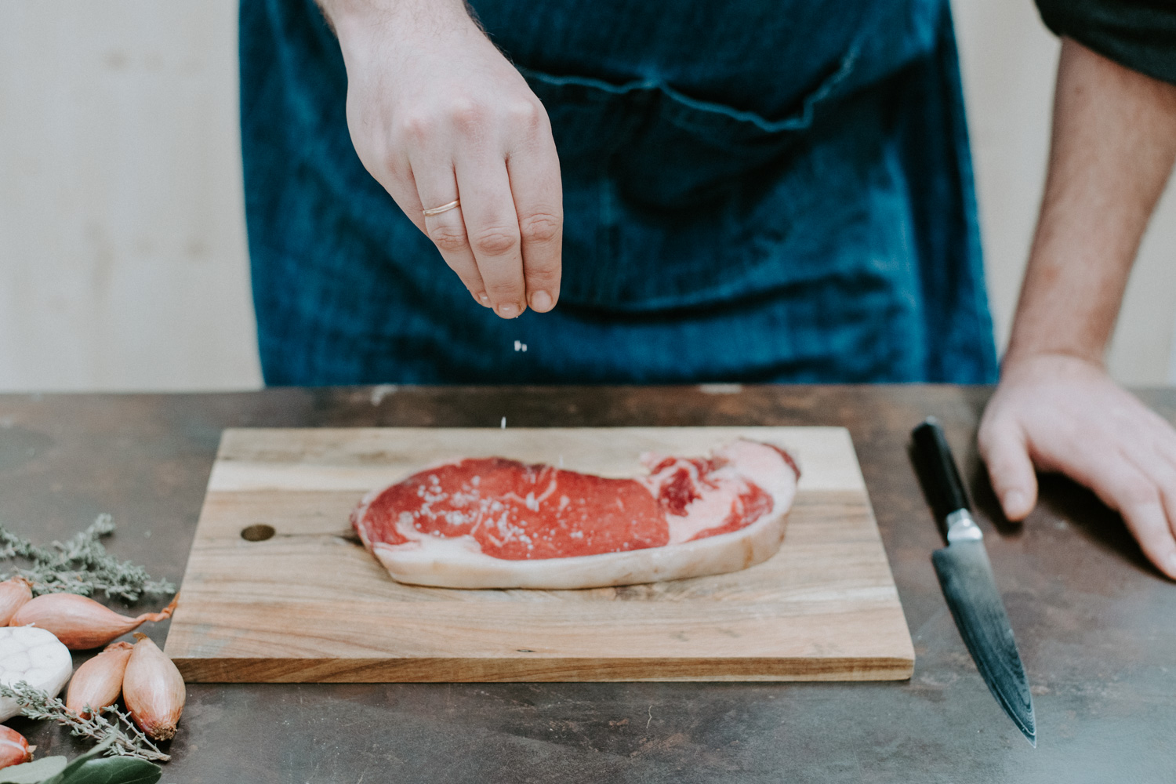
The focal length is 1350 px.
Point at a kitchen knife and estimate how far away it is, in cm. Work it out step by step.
Pixel: (971, 579)
Edges: (922, 424), (1035, 746)
Size in the image = √((1035 − 922)² + (746 − 424)²) = 341 px
True size ≈ 16.9 cm
Depth = focal length × true size / size in the image = 1350 × 16.9 / 341 = 66.9 cm
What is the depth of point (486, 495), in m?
0.71
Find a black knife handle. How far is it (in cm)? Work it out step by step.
Pixel: (938, 469)
Edges: (923, 422), (952, 511)
Size in the image = √((952 − 923)² + (511 − 422)²) = 94 px
True size ≈ 5.2 cm
Depth = focal length × true size / size in the image = 1350 × 5.2 / 94 = 74.7 cm
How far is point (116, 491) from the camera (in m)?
0.73
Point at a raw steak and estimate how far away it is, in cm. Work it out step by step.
Pixel: (581, 522)
Edges: (359, 532), (789, 504)
Size in the image = √((789 − 359)² + (532 − 504)²) = 431 px
True size ≈ 22.2 cm
Depth = focal length × true size / size in the image = 1350 × 22.2 / 431 = 69.5 cm
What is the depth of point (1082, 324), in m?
0.81
